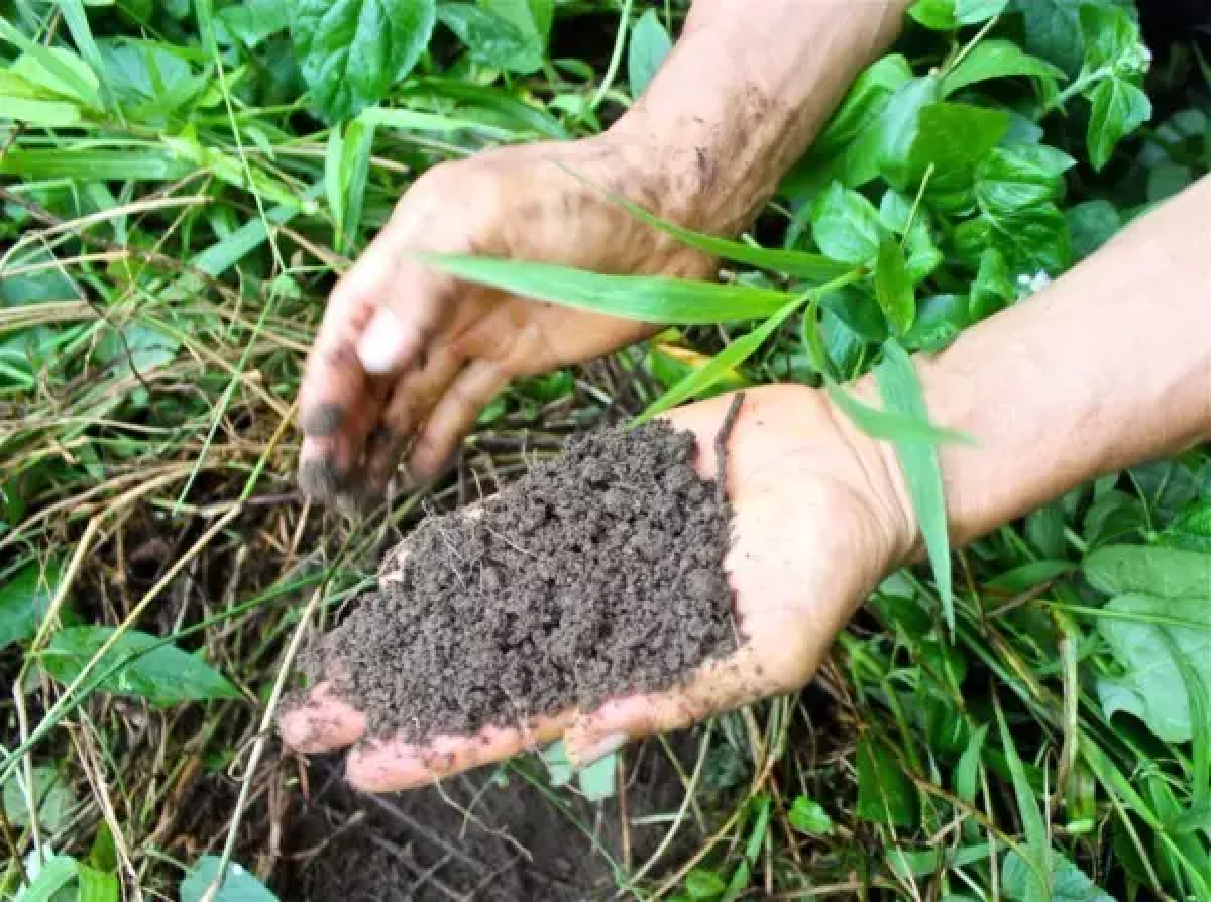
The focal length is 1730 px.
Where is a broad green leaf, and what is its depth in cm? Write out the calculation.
Position in the image: (616, 291)
Opposite edges: (422, 259), (774, 311)
Apparent size = √((774 − 422)² + (311 − 259)²) = 356 px
Physical size ≈ 9.0 cm
Depth = focal length × physical size ÷ apparent size = 1730 × 9.0 ÷ 356 = 43.7 cm
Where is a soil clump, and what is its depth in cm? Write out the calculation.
Position in the image: (543, 592)
Opposite edges: (338, 689), (725, 507)
Apparent size = √((725 − 338)² + (689 − 507)²) = 428 px
Physical size ≈ 11.5 cm
Depth = focal length × physical size ÷ apparent size = 1730 × 11.5 ÷ 428 = 46.5 cm
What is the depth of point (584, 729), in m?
0.453
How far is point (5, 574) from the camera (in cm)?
56.4
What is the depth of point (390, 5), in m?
0.542
